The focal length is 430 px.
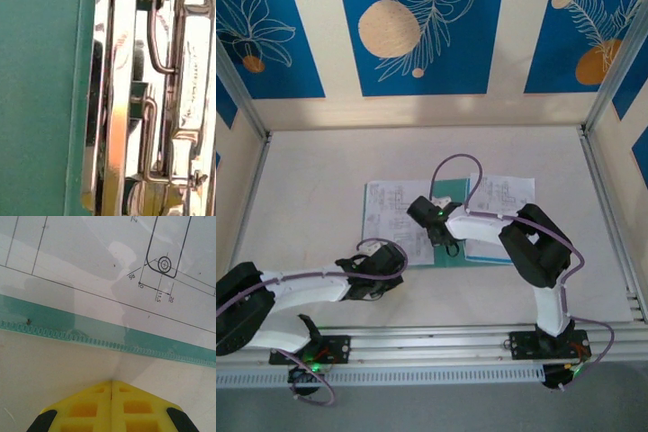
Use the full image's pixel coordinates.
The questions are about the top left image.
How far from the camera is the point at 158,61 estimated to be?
95mm

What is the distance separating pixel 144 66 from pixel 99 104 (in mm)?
13

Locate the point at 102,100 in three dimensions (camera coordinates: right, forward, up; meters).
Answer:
(-0.001, 0.092, 0.002)

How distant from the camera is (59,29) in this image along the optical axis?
0.308 feet

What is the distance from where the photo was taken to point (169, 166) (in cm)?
9.6

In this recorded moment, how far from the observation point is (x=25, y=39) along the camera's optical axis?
0.092 meters

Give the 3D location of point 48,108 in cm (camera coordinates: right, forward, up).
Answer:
(-1.3, 9.4, 0.0)

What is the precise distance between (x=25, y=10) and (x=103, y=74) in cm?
2.2

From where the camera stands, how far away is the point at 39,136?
9.4 cm

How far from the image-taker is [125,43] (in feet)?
0.302

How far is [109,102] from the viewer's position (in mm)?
92

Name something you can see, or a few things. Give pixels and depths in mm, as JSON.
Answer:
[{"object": "metal clip", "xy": [183, 62], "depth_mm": 96}]

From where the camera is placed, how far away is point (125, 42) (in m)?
0.092

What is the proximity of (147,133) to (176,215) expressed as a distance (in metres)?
0.020
